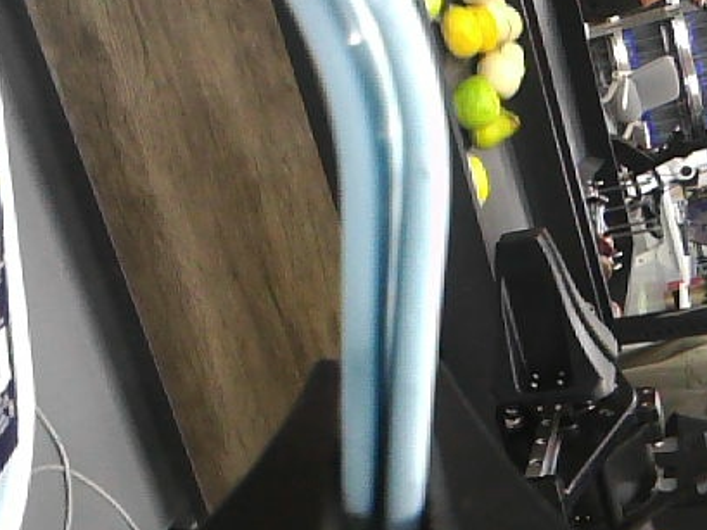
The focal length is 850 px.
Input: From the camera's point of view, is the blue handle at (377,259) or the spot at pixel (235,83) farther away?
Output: It's the spot at pixel (235,83).
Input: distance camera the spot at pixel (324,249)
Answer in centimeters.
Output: Maybe 123.5 centimeters.
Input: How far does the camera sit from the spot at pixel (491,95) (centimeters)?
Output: That's 124.9 centimeters.
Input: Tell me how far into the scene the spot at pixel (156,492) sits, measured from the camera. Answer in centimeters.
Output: The depth is 154.3 centimeters.
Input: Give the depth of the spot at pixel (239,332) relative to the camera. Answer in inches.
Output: 52.6 inches from the camera.
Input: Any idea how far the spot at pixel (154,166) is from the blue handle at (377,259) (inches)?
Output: It comes to 48.9 inches.
